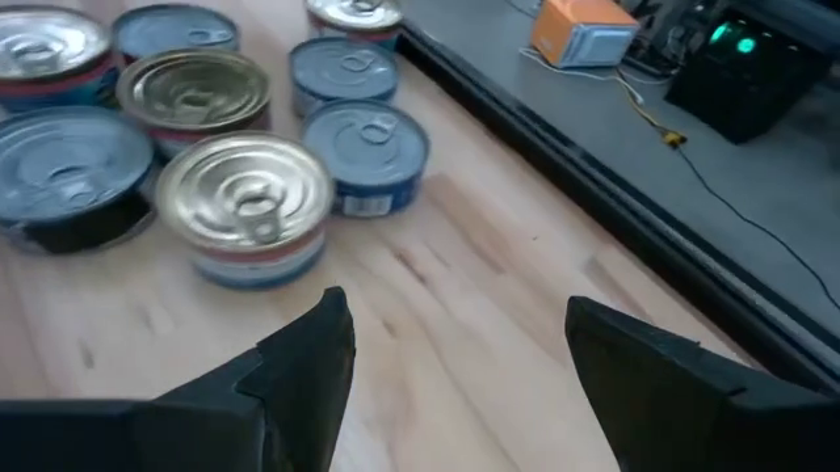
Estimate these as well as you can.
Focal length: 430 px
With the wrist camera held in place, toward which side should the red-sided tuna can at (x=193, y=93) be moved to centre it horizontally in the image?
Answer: right
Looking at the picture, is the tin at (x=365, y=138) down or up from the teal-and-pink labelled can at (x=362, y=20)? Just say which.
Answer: down
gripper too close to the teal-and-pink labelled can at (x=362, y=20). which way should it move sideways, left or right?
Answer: right
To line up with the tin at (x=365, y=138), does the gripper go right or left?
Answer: left
